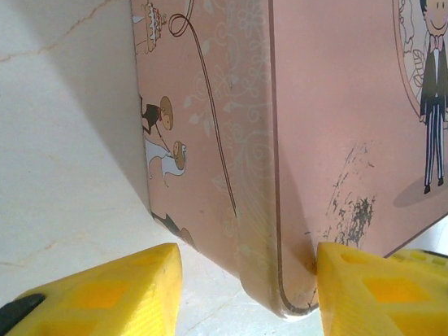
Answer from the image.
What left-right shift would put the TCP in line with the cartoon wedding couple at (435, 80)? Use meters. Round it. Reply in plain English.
In the left-right direction, the cartoon wedding couple at (435, 80) is displaced from the claw by 0.08m to the right.

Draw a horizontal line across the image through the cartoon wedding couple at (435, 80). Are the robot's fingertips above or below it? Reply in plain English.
The robot's fingertips appear below the cartoon wedding couple at (435, 80) in the image.

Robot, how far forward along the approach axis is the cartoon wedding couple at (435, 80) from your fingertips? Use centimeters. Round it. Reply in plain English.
The remaining forward travel before the fingers are even with the cartoon wedding couple at (435, 80) is 7cm.

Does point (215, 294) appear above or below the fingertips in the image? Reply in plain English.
Point (215, 294) appears below the fingertips in the image.

